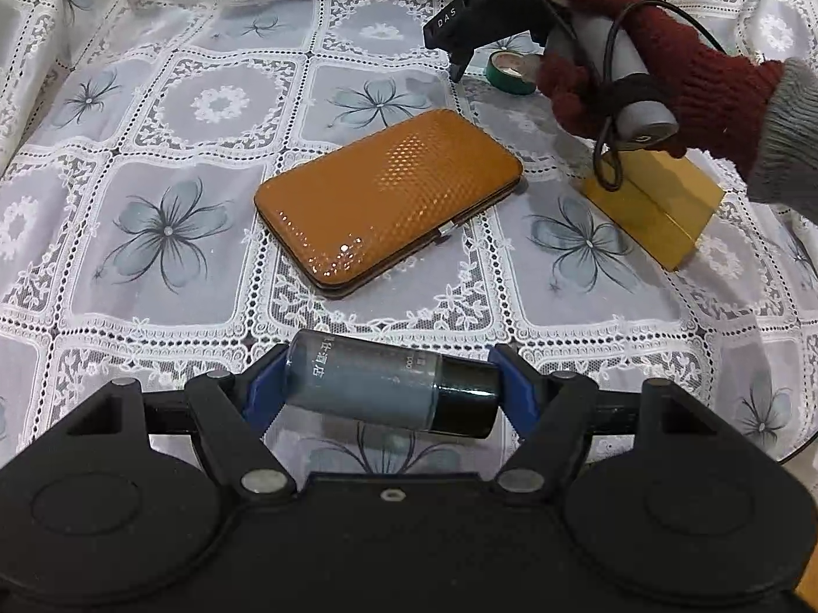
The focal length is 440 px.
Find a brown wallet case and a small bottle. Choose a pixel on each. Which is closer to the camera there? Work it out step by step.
Brown wallet case: at (362, 206), depth ≈ 22.7 cm
Small bottle: at (421, 391), depth ≈ 13.0 cm
Comparison: 13.0 < 22.7
Closer to the camera: small bottle
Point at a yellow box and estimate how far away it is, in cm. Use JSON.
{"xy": [664, 204], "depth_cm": 23.6}
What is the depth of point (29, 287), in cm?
18.7
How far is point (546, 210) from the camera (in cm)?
26.4
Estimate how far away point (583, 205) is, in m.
0.271
